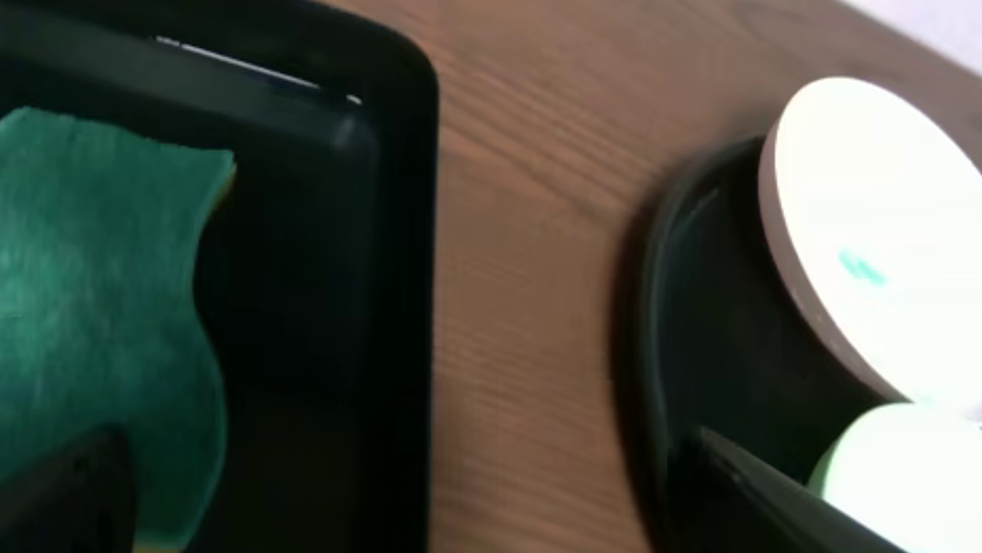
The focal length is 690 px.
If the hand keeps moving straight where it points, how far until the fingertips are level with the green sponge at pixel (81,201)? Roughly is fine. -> 0.10 m.
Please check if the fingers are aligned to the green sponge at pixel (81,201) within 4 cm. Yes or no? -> No.
